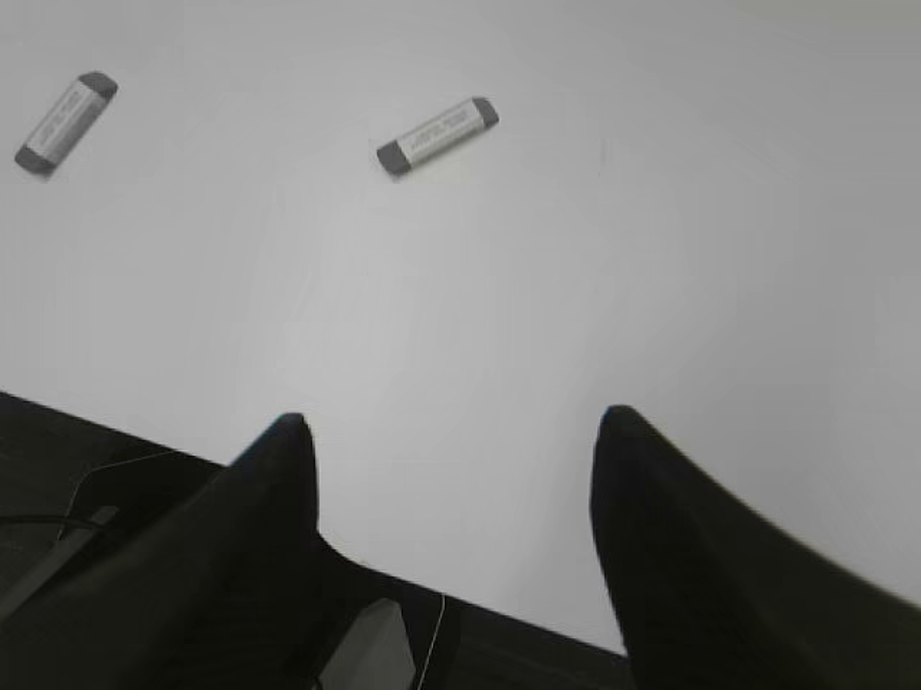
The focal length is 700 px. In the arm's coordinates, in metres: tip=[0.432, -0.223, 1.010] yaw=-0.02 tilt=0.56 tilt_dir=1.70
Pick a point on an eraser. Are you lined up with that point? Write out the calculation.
Eraser: at (471, 115)
Spot straight below the gripper: (490, 429)
Offset right in the image: about -0.008 m
Offset up in the image: about 0.155 m
Image right, in the arm's axes = (cos(yaw), sin(yaw)) = (cos(-0.02), sin(-0.02)) = (1.000, -0.020)
Image up, in the arm's axes = (-sin(yaw), cos(yaw)) = (0.020, 1.000)
Move = offset right * image right + offset up * image up = -0.008 * (1.000, -0.020) + 0.155 * (0.020, 1.000) = (-0.005, 0.155) m
Goal = tip + move = (0.432, -0.223) + (-0.005, 0.155) = (0.427, -0.068) m
Distance to move = sqrt((-0.005)^2 + 0.155^2) = 0.155 m
Lined up (within 0.02 m)? 0.155 >= 0.02, so no
